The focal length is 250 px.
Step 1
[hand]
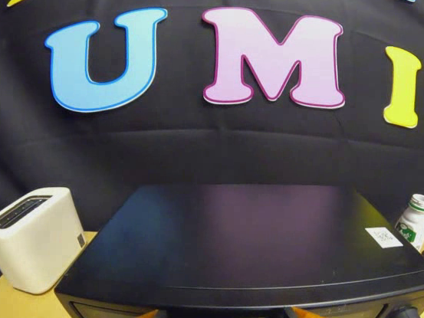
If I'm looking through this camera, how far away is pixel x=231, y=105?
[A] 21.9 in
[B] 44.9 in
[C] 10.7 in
[A] 21.9 in
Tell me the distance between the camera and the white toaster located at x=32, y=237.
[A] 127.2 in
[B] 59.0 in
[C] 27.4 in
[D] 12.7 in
[D] 12.7 in
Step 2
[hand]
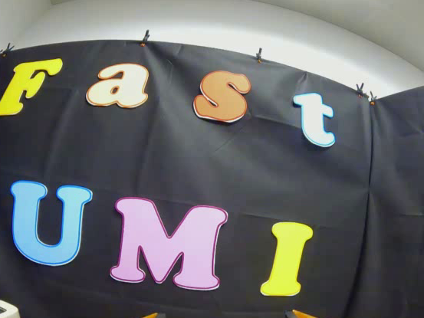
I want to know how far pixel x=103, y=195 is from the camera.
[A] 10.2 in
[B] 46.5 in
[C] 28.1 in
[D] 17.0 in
[C] 28.1 in
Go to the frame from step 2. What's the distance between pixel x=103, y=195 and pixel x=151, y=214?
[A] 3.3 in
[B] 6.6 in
[B] 6.6 in
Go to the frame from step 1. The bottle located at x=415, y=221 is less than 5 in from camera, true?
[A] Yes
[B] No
[B] No
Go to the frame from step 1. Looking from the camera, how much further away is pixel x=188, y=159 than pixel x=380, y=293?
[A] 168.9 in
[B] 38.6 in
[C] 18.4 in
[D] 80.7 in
[C] 18.4 in
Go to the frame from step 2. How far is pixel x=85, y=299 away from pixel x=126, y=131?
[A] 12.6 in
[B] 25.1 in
[B] 25.1 in
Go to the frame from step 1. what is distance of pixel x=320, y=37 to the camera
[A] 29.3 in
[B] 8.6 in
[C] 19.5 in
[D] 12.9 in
[C] 19.5 in
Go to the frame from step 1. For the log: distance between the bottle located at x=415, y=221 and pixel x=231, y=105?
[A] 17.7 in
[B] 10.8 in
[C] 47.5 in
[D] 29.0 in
[A] 17.7 in
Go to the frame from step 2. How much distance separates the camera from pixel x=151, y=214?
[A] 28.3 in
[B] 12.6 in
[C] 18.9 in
[A] 28.3 in
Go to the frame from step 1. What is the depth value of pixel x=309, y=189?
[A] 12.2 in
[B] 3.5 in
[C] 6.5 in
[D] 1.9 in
[A] 12.2 in
